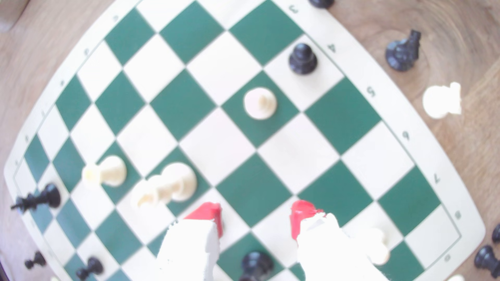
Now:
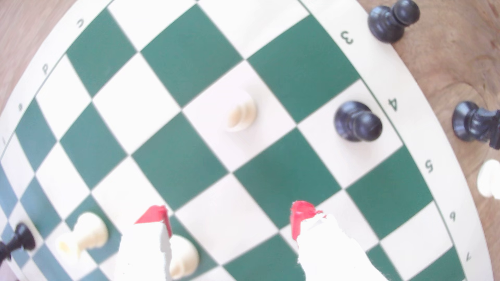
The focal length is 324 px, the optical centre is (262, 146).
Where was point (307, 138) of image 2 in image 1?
[271, 76]
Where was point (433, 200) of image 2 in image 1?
[381, 120]
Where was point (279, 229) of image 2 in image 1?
[257, 149]
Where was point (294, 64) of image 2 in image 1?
[258, 29]
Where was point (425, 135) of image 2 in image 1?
[363, 68]
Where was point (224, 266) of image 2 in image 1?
[216, 187]
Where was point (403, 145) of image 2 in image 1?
[344, 76]
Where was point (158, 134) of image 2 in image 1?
[169, 85]
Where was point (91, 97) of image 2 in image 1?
[122, 66]
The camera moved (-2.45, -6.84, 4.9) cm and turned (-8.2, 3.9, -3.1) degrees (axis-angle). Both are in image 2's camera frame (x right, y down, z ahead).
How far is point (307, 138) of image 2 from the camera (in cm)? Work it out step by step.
Same point in image 1: (271, 76)
Lens distortion: small
With the camera's turn undone = (271, 76) rotated by (8.2, -3.9, 3.1) degrees = (254, 26)
Disparity in y = 26 - 138 = -112 px
Pixels from centre = 26 - 146 = -120 px
Depth = (focal length * move down - pixels from centre * move ahead) / disparity = (324 * (-6.84) - (-120) * 4.9) / (-112) = (-2216.16 - (-588)) / (-112) = -1628.16 / (-112) = 14.5 cm
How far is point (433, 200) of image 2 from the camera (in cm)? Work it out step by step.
Same point in image 1: (381, 120)
Lens distortion: too large to triangulate
Depth ≈ 14.3 cm
